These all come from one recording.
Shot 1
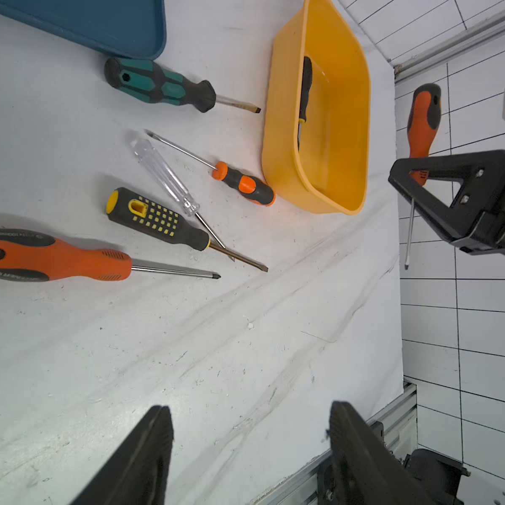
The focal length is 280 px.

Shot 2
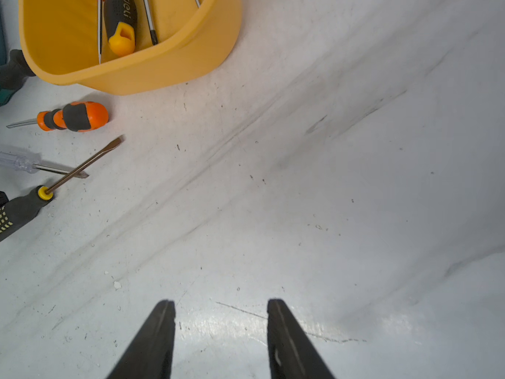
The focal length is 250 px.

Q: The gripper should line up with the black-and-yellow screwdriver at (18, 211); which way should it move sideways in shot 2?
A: Left.
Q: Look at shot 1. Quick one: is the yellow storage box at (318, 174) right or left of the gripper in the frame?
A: Right.
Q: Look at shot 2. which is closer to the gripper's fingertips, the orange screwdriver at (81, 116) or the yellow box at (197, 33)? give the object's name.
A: The yellow box.
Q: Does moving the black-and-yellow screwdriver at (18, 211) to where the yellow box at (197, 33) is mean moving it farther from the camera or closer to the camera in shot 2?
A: Closer.
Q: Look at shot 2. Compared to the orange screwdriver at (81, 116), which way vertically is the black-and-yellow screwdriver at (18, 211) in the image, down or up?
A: Down.
